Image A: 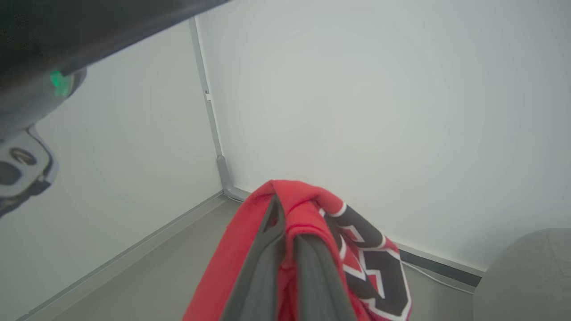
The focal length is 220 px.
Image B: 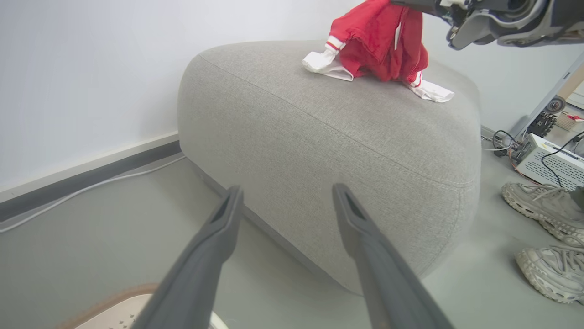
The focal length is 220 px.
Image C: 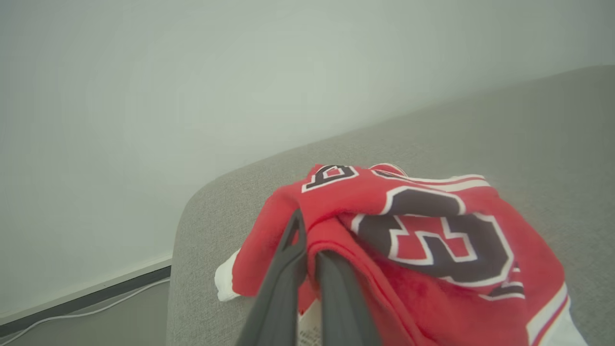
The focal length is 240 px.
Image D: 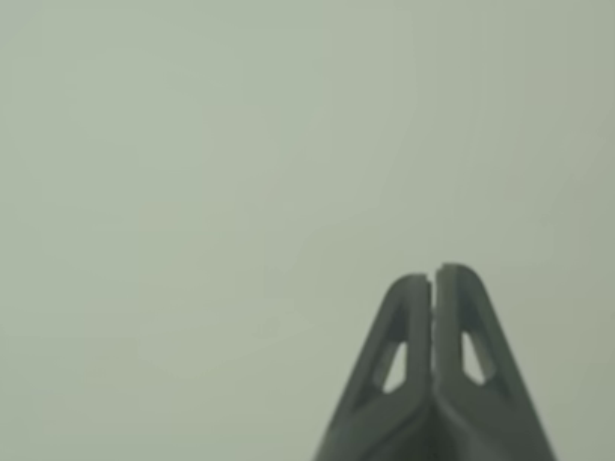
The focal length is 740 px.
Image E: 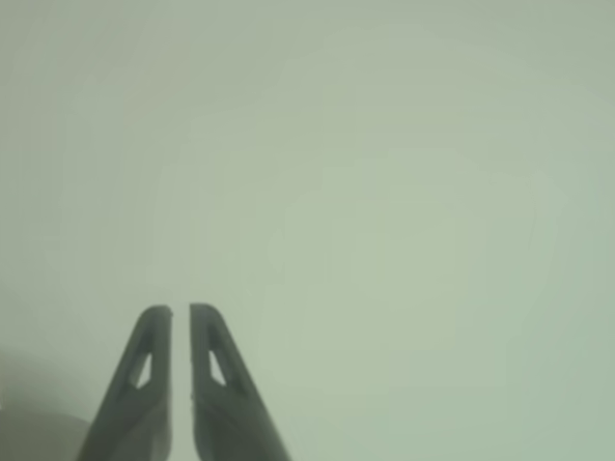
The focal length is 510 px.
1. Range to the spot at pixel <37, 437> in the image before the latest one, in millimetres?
992 millimeters.
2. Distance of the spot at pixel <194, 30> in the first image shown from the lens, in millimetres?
785 millimeters.
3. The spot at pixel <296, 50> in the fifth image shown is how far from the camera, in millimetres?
680 millimeters.
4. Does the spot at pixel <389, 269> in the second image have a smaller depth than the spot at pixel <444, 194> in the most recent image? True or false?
True.
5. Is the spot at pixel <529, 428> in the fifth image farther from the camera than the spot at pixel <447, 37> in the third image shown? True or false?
True.
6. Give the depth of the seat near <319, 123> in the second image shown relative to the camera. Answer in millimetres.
313 millimeters.
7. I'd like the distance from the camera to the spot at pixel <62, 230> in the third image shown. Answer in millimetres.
509 millimeters.
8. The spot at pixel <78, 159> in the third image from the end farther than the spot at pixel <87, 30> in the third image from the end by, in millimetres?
101 millimeters.
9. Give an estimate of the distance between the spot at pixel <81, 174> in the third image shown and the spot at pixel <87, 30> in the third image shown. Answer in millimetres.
266 millimeters.
